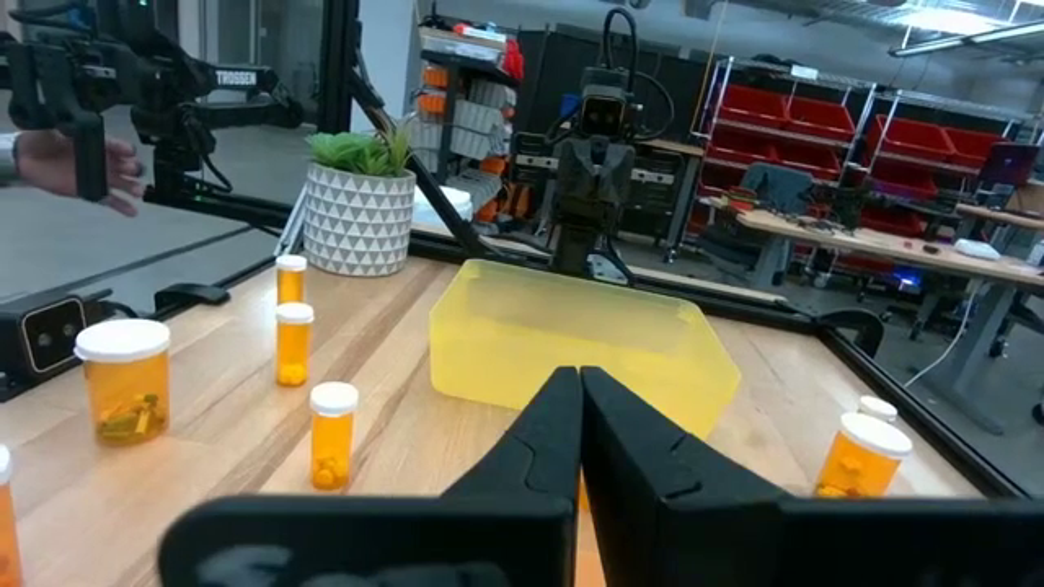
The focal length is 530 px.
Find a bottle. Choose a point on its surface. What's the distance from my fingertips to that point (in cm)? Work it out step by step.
Where the fingertips would meet: at (576, 386), depth ≈ 10.9 cm
Bottle: at (296, 315), depth ≈ 38.8 cm
Forward = object depth − fingertip depth = 38.8 − 10.9 = 27.9 cm
Right of the fingertips ≈ -17.9 cm
Down from the fingertips ≈ -0.5 cm
Total distance = √(forward² + right² + down²) = √(27.9² + (-17.9)² + (-0.5)²) = 33.2 cm
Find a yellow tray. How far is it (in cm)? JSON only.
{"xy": [524, 320], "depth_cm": 58.7}
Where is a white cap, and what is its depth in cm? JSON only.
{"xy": [118, 341], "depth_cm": 30.4}
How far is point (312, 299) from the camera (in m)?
0.564
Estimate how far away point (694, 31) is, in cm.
467.8
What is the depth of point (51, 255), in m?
2.503
